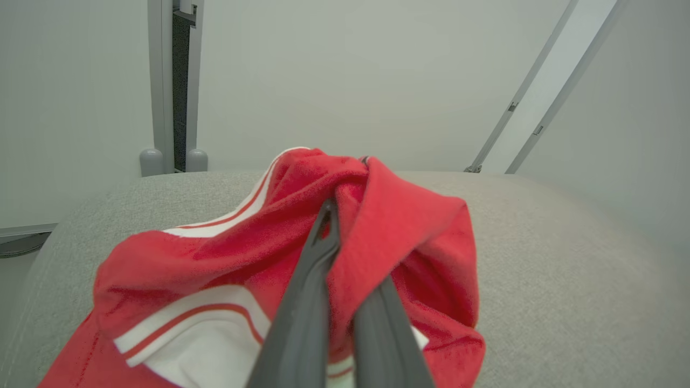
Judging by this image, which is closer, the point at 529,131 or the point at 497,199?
the point at 497,199

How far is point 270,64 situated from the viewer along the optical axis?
1.655 ft

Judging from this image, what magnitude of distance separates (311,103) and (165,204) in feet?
1.379

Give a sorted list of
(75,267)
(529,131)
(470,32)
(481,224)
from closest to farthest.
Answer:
(75,267) < (481,224) < (470,32) < (529,131)

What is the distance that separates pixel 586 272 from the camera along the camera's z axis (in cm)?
31.9

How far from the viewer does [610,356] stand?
0.715 feet

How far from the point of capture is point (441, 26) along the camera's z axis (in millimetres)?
634

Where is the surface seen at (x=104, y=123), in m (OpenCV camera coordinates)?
(-0.402, -0.116, 0.429)

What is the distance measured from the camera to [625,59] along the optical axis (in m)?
0.657

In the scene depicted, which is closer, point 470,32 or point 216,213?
point 216,213

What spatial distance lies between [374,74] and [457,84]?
12.52 inches

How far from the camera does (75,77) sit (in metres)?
0.375

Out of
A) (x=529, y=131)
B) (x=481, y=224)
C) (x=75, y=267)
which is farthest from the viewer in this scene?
(x=529, y=131)

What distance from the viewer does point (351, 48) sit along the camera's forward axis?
1.839 ft

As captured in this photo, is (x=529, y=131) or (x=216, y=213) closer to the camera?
(x=216, y=213)

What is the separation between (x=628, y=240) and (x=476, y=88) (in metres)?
0.581

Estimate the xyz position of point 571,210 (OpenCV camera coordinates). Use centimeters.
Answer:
(43.9, 3.4, 49.1)

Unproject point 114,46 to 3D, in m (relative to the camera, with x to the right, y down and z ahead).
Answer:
(-0.344, -0.220, 0.378)

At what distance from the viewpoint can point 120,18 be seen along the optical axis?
1.193 feet

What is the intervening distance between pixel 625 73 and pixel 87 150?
1.246 m

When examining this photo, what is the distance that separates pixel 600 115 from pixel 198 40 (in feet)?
3.344

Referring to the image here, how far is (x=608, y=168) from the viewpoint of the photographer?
704mm

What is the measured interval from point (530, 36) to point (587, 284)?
2.783 ft
